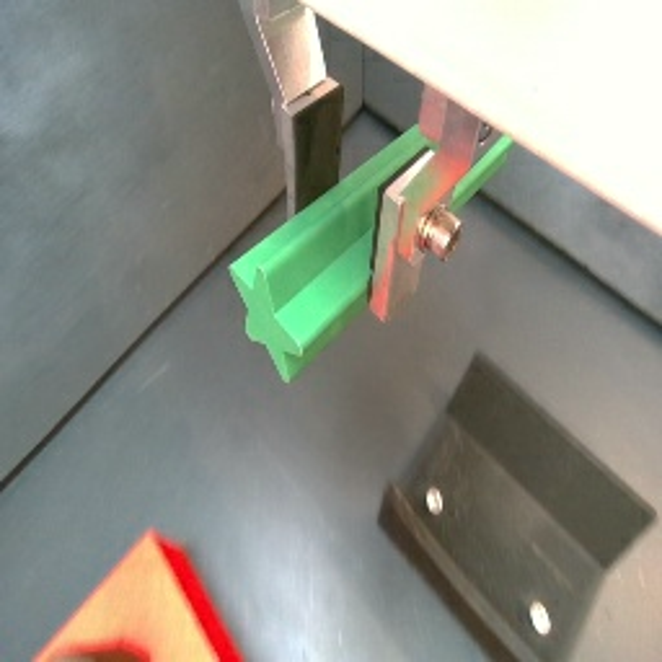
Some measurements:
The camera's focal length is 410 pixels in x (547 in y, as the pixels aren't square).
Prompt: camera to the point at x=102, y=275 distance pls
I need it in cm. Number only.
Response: 30.7

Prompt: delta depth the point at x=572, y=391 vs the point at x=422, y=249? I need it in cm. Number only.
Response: 17.4

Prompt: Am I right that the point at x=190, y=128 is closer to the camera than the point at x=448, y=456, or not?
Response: no

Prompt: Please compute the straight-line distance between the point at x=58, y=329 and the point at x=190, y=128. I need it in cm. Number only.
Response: 15.4

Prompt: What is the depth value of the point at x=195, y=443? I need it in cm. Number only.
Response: 29.9

